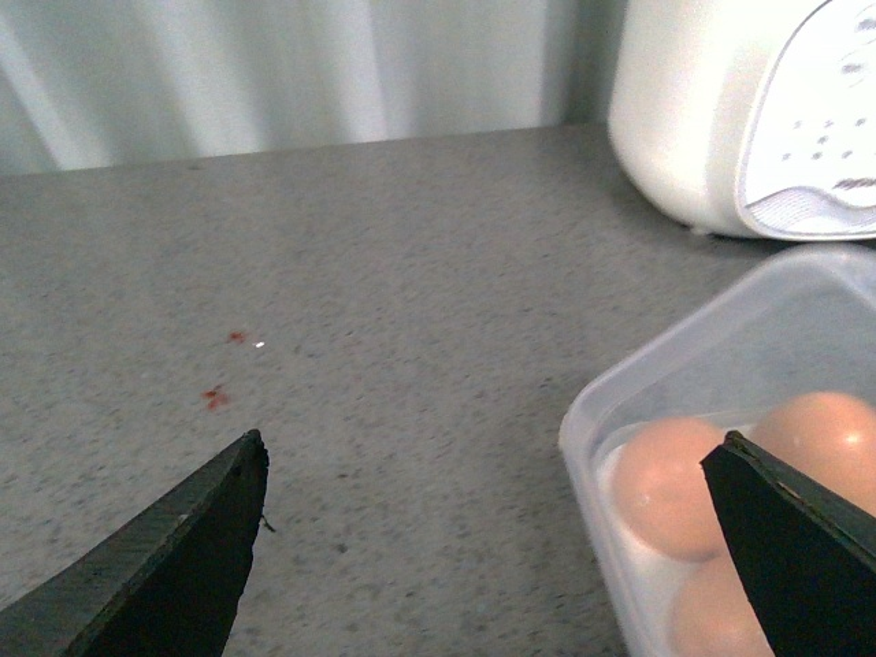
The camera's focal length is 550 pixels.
If the only one of the white appliance near (x=743, y=110) and the egg near (x=654, y=500) left unmoved is the one nearest the lens, is the white appliance near (x=743, y=110) left unmoved?
1. yes
2. no
2.
Would the egg near (x=654, y=500) need a longer hook than the white appliance near (x=743, y=110) to pull it in to the camera?
1. yes
2. no
2.
If the egg near (x=654, y=500) were slid left in the camera's view with the gripper held still, would the two get closer?
1. no
2. yes
2.
